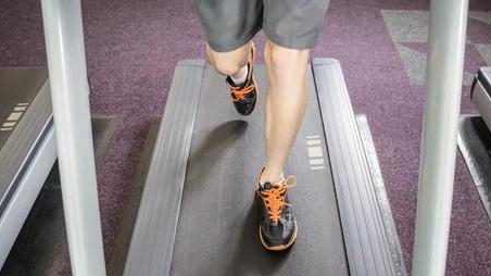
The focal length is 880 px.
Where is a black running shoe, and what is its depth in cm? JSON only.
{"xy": [276, 215], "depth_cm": 287.9}
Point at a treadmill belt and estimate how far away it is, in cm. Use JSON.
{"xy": [243, 270], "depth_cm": 281.5}
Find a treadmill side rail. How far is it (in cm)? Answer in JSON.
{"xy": [361, 220], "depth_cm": 298.3}
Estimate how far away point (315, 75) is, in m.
3.79
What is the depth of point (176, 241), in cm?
293.1
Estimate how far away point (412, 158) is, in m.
3.52
